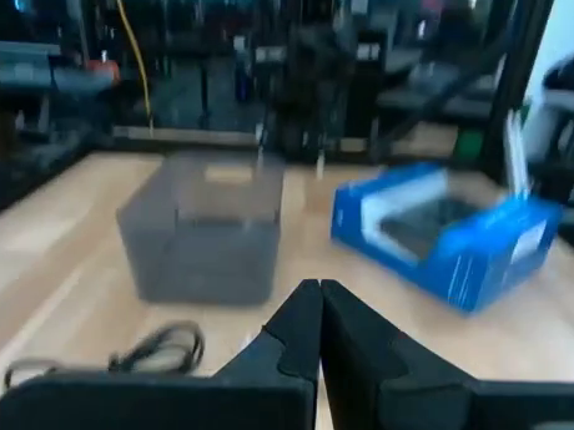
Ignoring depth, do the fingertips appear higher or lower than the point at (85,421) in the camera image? The fingertips are higher in the camera image.
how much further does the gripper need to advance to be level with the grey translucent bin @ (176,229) Still 0.220 metres.
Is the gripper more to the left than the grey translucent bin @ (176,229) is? No
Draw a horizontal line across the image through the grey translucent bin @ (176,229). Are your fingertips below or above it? The fingertips appear below the grey translucent bin @ (176,229) in the image.
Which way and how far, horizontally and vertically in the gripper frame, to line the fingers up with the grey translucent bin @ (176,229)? Shift 0.099 metres to the left and 0.061 metres down.
